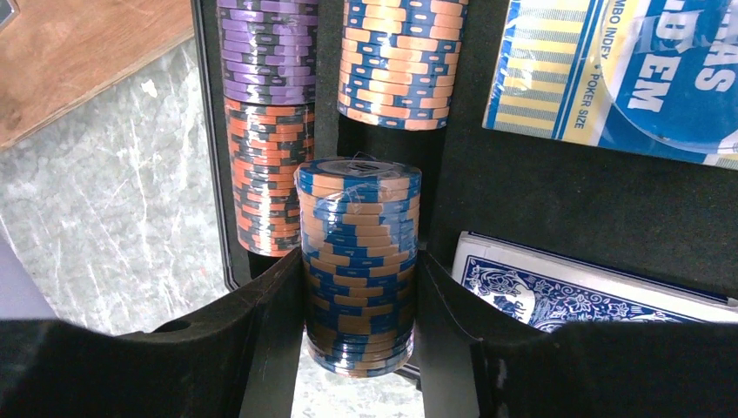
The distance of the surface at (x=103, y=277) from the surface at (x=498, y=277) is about 15 inches.
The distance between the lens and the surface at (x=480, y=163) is 5 inches.
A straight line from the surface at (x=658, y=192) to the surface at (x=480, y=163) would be 2 inches long.
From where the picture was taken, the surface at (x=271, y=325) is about 4 inches away.
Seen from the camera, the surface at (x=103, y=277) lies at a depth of 14 inches.
